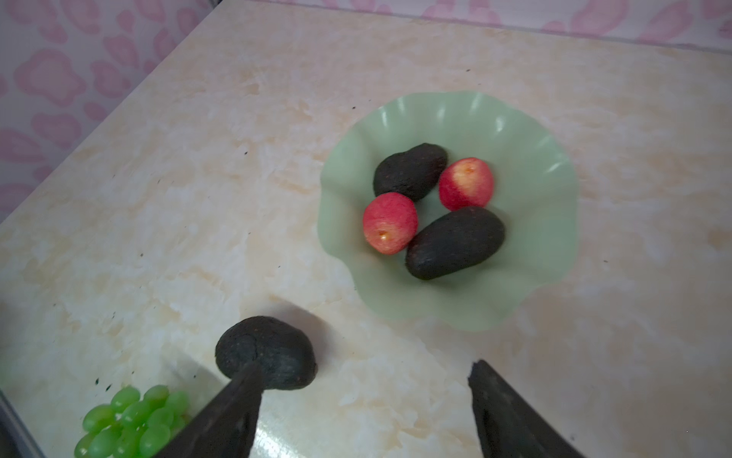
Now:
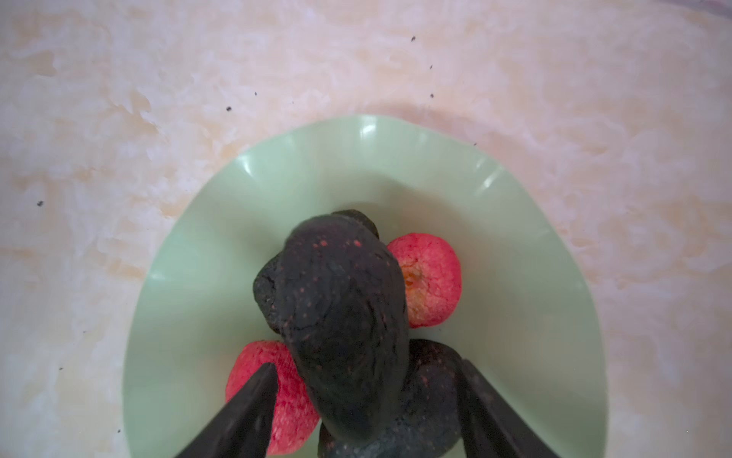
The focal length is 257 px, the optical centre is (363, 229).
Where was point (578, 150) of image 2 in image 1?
[580, 126]
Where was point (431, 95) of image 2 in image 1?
hidden
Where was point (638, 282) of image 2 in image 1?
[628, 200]
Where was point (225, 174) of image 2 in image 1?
[367, 118]
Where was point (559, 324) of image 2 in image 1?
[554, 184]
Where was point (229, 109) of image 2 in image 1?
[354, 108]
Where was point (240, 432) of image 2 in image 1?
on the gripper
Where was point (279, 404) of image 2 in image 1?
[392, 213]
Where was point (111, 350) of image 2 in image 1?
[278, 225]
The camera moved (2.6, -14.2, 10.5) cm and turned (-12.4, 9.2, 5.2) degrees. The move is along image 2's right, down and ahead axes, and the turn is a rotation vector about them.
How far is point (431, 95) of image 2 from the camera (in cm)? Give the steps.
Same point in image 1: hidden, so can't triangulate
Depth by eye ≈ 21.3 cm
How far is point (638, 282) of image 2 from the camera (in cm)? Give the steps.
Same point in image 1: (628, 200)
Lens distortion: small
Corrected for the turn = (628, 200) rotated by (12.4, -9.2, -5.2) degrees = (560, 129)
Disparity in y = 129 − 282 = -153 px
Pixels from centre = 129 − 229 = -100 px
Depth = (focal length × move down − pixels from centre × move ahead) / disparity = (257 × (-14.2) − (-100) × 10.5) / (-153) = (-3649.4 − (-1050)) / (-153) = -2599.4 / (-153) = 17.0 cm
